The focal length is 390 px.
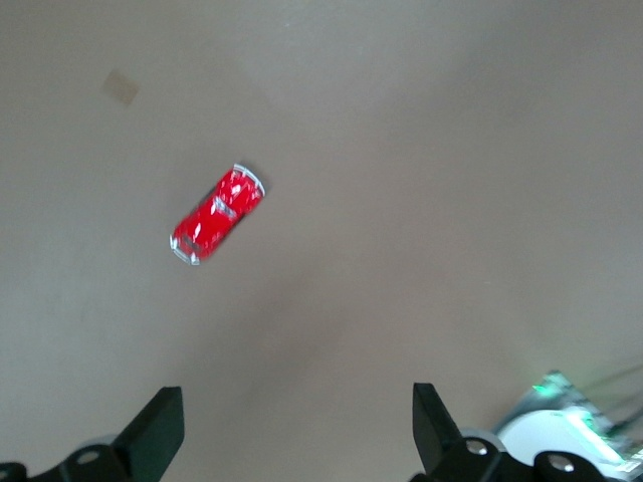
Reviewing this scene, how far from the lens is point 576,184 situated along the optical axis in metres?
0.48

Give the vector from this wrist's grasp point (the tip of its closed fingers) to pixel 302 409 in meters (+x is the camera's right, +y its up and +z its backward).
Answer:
(-0.018, -0.152, -0.344)

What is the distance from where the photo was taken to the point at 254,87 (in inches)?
15.72

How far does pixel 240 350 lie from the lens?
1.554 ft

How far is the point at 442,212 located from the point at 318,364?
24.3 cm

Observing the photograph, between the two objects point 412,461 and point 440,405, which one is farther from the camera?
point 412,461

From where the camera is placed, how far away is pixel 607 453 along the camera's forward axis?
20.70 inches

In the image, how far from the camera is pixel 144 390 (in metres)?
0.47

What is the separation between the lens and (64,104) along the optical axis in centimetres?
37.7

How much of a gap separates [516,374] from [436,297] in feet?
0.60

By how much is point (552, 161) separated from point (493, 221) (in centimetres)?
10.0

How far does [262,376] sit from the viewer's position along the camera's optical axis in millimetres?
487

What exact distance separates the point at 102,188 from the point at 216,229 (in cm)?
12.4

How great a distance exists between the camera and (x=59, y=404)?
0.46m

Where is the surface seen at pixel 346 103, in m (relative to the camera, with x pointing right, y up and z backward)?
(0.023, 0.152, -0.417)

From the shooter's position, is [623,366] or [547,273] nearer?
[547,273]

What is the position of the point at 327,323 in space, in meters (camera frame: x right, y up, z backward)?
(0.003, -0.097, -0.482)

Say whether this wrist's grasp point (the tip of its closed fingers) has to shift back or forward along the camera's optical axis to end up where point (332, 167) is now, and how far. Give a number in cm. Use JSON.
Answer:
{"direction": "forward", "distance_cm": 26.8}

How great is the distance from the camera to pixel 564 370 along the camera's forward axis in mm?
558

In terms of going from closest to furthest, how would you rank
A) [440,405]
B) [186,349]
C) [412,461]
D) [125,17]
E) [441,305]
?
1. [440,405]
2. [125,17]
3. [186,349]
4. [441,305]
5. [412,461]

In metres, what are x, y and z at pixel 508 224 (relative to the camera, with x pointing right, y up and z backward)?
(0.230, 0.026, -0.483)

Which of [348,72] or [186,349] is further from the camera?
[186,349]

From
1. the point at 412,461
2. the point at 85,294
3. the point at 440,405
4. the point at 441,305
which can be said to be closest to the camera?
the point at 440,405

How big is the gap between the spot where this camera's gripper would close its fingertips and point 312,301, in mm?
307

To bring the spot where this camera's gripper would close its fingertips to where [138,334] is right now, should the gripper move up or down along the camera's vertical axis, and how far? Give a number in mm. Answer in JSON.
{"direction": "down", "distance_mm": 42}

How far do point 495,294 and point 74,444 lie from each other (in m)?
0.56

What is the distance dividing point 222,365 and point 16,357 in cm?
22.6
